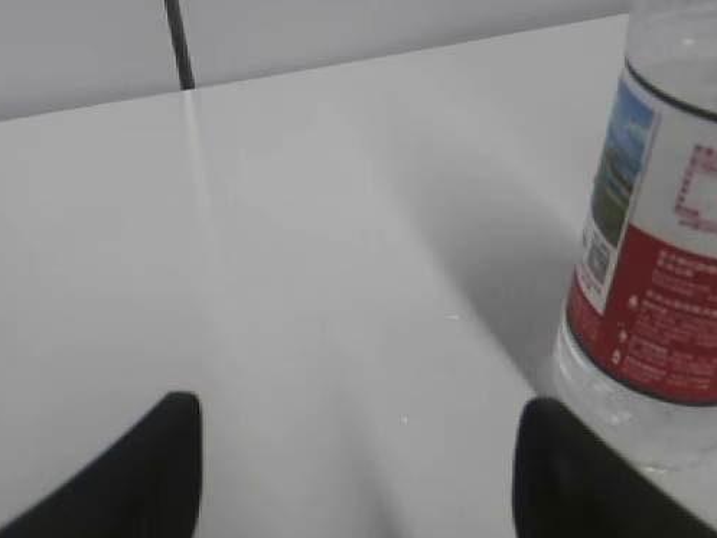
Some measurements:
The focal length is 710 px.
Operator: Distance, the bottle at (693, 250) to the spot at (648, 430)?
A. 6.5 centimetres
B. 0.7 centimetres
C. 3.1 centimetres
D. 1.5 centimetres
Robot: A
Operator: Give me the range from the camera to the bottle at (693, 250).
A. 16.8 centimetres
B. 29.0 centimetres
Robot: A
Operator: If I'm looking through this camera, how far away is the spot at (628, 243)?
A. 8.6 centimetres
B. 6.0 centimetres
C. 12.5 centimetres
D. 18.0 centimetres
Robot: D
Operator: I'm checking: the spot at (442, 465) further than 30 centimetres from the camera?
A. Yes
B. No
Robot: B
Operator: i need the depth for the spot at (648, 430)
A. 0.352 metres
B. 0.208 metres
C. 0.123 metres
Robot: B
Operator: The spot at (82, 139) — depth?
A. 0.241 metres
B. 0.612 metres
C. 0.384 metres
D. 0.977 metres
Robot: C
